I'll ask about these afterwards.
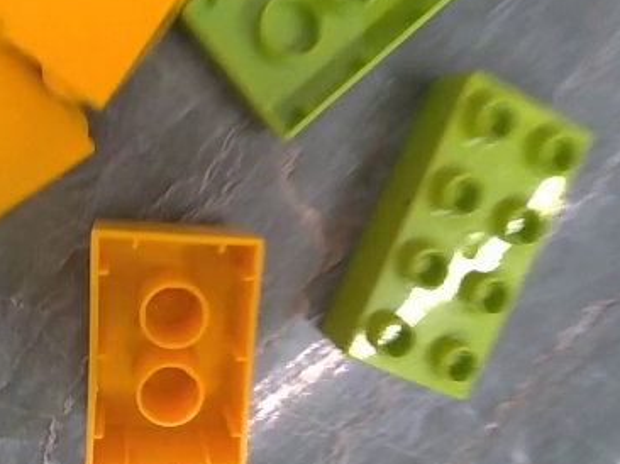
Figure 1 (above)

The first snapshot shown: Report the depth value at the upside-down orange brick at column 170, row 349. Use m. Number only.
0.129
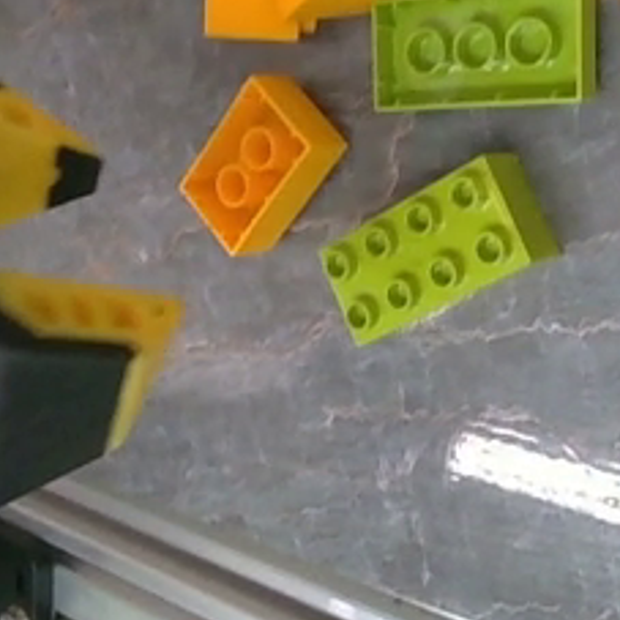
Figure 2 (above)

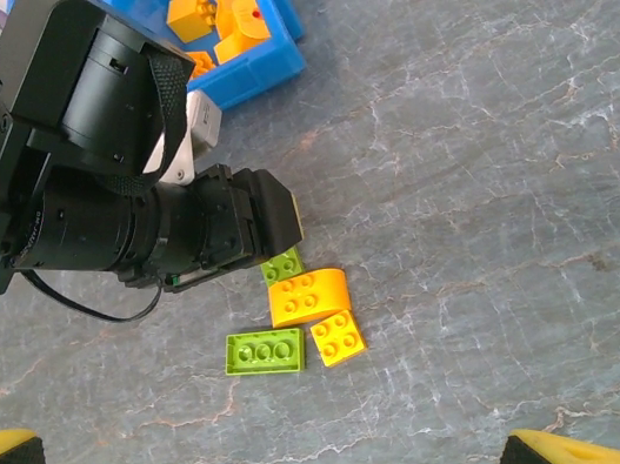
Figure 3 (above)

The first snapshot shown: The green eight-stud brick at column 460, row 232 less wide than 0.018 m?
no
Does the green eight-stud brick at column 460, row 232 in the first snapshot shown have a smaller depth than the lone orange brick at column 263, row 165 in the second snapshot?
yes
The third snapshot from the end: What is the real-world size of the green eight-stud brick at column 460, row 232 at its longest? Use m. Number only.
0.063
